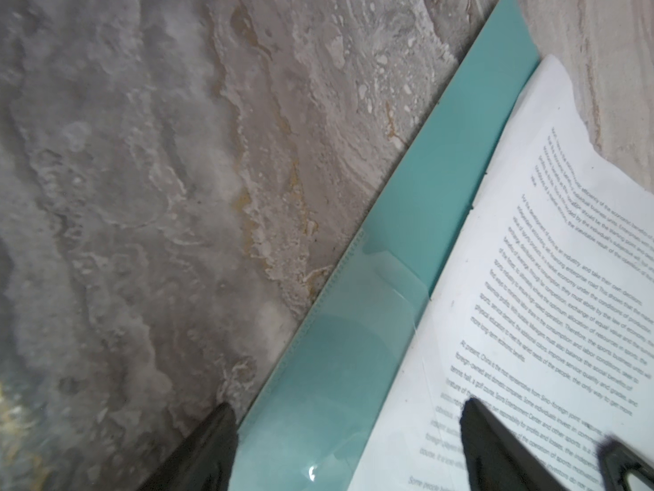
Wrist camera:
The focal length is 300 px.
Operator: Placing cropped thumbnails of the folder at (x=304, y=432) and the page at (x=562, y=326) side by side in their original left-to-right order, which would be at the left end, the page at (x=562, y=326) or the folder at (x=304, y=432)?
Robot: The folder.
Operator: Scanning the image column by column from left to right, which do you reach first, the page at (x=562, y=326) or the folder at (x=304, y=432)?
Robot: The folder.
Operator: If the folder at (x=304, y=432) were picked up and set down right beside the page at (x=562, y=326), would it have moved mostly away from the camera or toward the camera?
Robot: Away from the camera.
